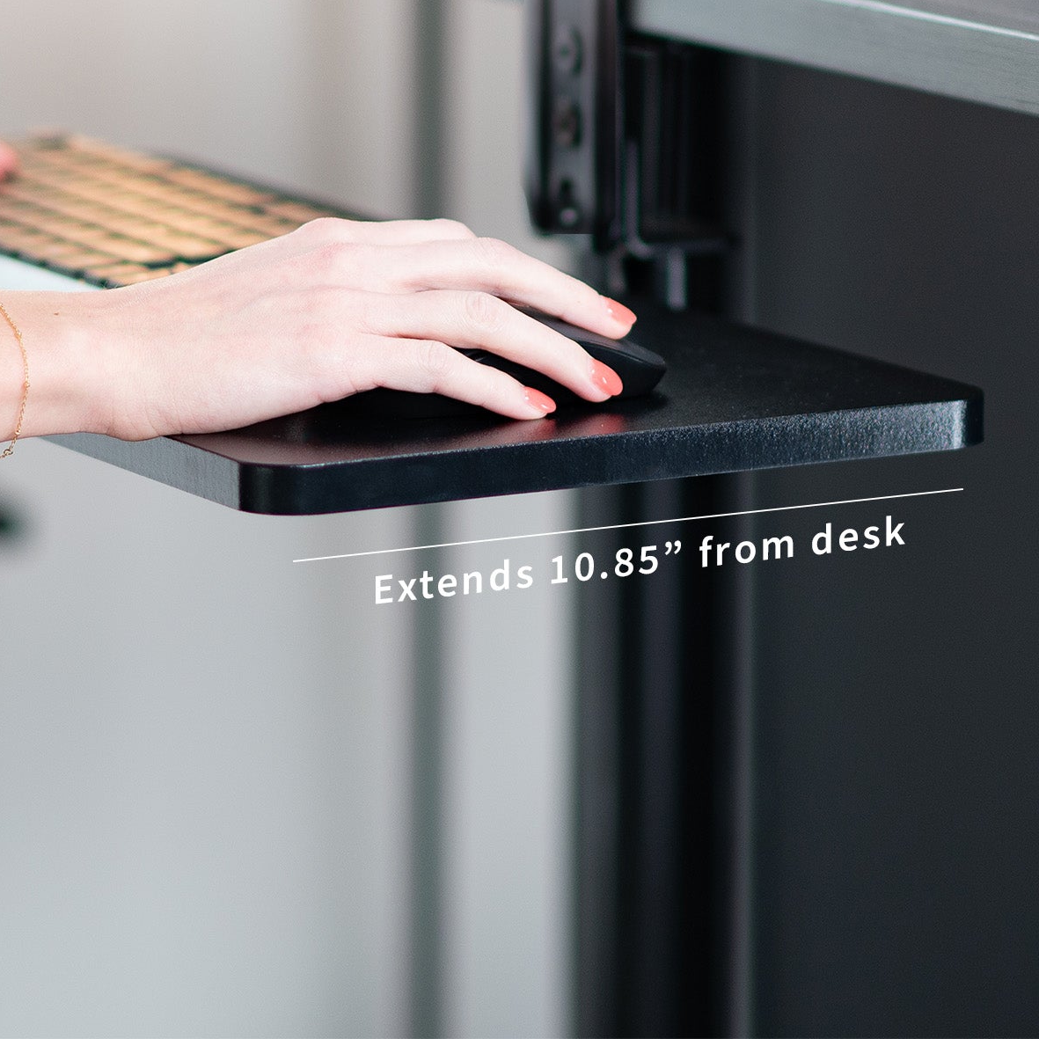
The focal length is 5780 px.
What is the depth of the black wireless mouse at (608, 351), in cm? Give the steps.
Endpoints: (339, 403), (663, 377)
Physical size ≈ 10.7 cm
Size in pixels = √((663 − 339)² + (403 − 377)²) = 325 px
Distance = focal length × physical size ÷ size in pixels = 5780 × 10.7 ÷ 325 = 190.3 cm
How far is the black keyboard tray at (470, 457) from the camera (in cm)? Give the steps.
Endpoints: (80, 452), (906, 370)
Physical size ≈ 26.9 cm
Size in pixels = √((906 − 80)² + (452 − 370)²) = 830 px
Distance = focal length × physical size ÷ size in pixels = 5780 × 26.9 ÷ 830 = 187.3 cm
